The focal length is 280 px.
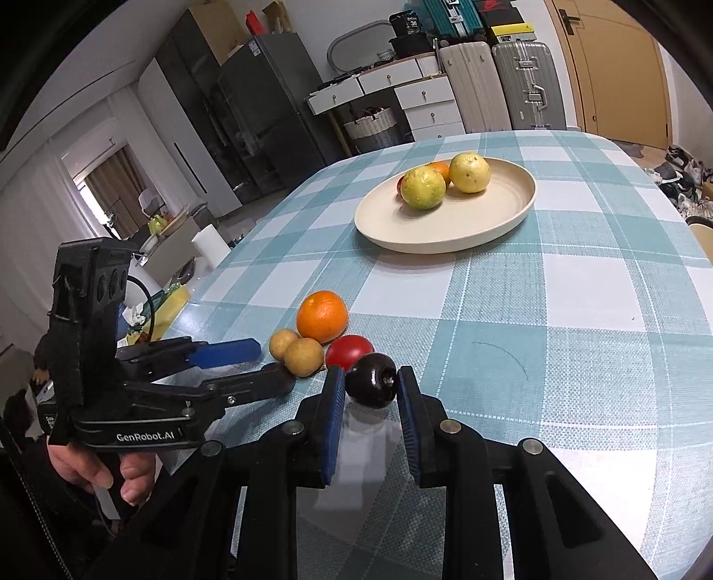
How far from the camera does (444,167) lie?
0.29 meters

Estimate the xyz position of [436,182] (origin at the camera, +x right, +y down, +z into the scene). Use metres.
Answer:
(0.068, -0.128, 0.251)

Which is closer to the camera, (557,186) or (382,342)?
(382,342)

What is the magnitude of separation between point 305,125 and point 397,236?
75.94 inches

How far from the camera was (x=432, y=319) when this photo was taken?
0.616 feet

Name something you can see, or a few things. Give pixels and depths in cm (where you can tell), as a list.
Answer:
- dark plum [370,386]: 11.1 cm
- blue-and-white checked cloth [556,334]: 14.0 cm
- red tomato [348,350]: 16.5 cm
- cream plate [489,222]

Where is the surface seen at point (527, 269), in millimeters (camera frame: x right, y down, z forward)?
(120, -30, 181)

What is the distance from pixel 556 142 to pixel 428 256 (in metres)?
0.37

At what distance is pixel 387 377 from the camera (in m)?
0.11

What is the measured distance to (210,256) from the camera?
63.4 cm

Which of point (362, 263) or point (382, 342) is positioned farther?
point (362, 263)

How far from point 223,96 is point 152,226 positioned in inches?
61.84

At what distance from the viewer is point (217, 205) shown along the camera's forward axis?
2.80 meters

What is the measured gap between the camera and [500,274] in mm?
190

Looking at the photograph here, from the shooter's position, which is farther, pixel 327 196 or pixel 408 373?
pixel 327 196

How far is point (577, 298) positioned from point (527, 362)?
63mm

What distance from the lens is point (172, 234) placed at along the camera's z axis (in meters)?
1.00

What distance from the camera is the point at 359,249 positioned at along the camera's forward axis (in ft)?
0.94
